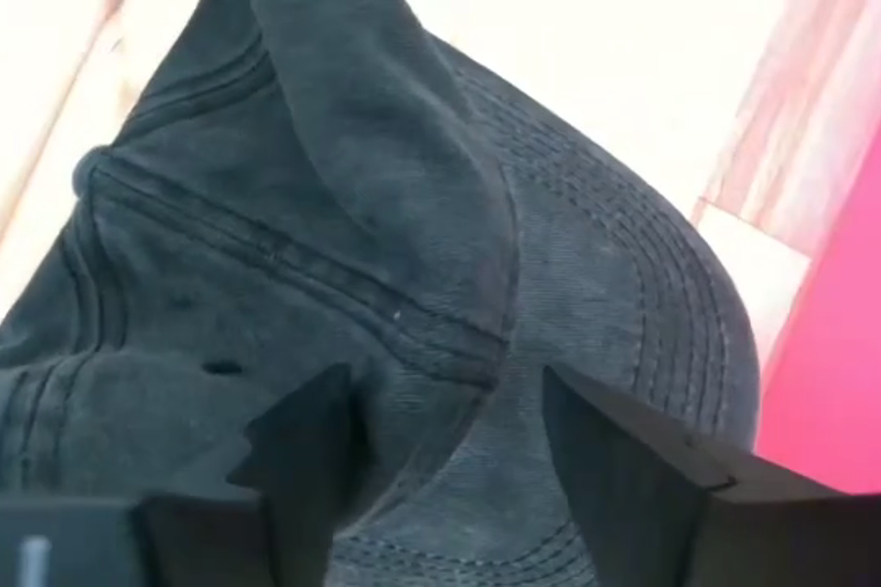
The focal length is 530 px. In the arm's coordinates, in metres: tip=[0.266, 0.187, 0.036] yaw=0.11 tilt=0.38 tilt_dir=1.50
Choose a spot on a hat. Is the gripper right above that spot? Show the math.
Hat: pixel (349, 211)
Going straight down, the gripper lands at: (451, 390)
Offset right in the picture ≈ -0.021 m
Offset up in the picture ≈ 0.039 m
Picture right, in the arm's axes = (cos(yaw), sin(yaw)) = (cos(0.11), sin(0.11)) = (0.994, 0.110)
Picture up, in the arm's axes = (-sin(yaw), cos(yaw)) = (-0.110, 0.994)
Move = offset right × picture right + offset up × picture up = -0.021 × (0.994, 0.110) + 0.039 × (-0.110, 0.994) = (-0.025, 0.036) m
New position = tip + move = (0.266, 0.187) + (-0.025, 0.036) = (0.241, 0.223) m
Distance to move = √((-0.025)² + 0.036²) = 0.044 m
Lined up (within 0.02 m)? 0.044 ≥ 0.02, so no
